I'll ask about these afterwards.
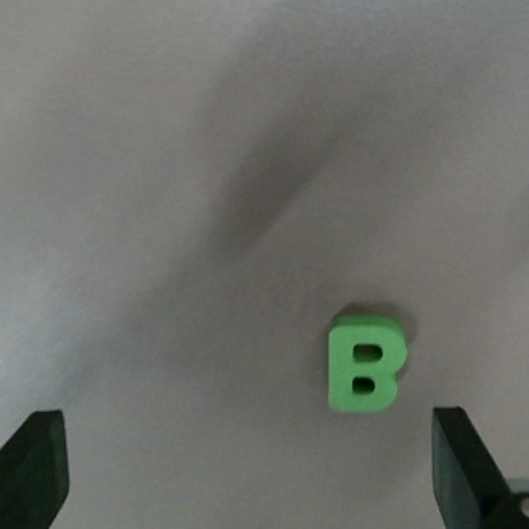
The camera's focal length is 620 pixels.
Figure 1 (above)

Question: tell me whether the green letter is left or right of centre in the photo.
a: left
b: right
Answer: b

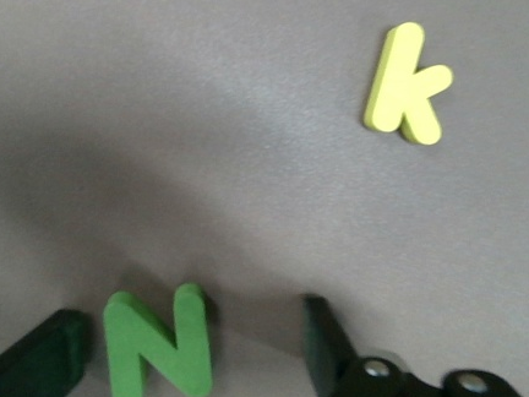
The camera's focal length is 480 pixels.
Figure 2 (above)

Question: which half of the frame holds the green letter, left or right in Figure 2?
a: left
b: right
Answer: a

